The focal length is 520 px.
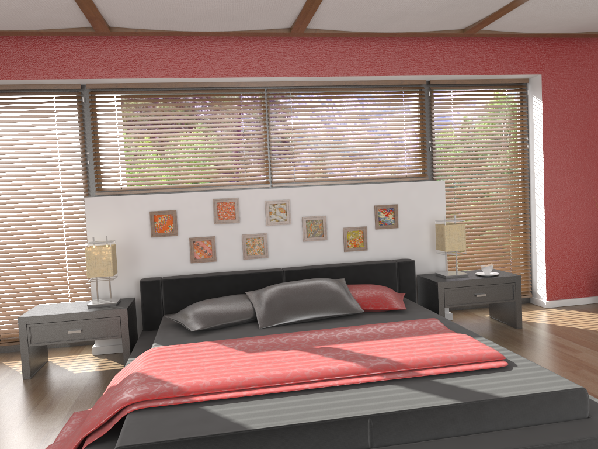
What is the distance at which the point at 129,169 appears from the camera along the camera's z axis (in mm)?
4262

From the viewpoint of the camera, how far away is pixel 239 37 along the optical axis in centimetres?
413

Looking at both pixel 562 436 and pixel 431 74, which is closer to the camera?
pixel 562 436

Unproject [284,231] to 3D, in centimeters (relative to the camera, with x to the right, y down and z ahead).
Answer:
(-12, 5, 417)

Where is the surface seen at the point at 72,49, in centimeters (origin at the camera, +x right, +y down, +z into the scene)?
(-171, -132, 392)

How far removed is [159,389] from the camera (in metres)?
2.18

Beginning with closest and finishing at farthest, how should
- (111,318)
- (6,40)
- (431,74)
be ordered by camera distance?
1. (111,318)
2. (6,40)
3. (431,74)

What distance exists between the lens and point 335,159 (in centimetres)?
450

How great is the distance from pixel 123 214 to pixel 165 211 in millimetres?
313

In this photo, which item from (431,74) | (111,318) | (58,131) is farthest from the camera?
(431,74)

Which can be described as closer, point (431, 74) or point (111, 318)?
point (111, 318)

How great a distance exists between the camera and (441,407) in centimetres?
199

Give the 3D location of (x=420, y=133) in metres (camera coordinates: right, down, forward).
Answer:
(1.08, -0.81, 4.61)

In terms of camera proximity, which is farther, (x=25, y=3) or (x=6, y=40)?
(x=6, y=40)

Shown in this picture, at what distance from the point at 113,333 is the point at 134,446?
1.89 m

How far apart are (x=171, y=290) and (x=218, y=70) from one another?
5.77 feet

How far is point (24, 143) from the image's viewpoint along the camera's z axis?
4.06 metres

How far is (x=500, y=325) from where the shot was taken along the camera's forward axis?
13.8 ft

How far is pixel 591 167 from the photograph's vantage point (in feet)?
15.6

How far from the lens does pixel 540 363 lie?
328 centimetres

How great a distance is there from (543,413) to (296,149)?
9.78 ft

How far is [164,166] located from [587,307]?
392cm

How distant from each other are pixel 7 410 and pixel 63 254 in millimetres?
1450
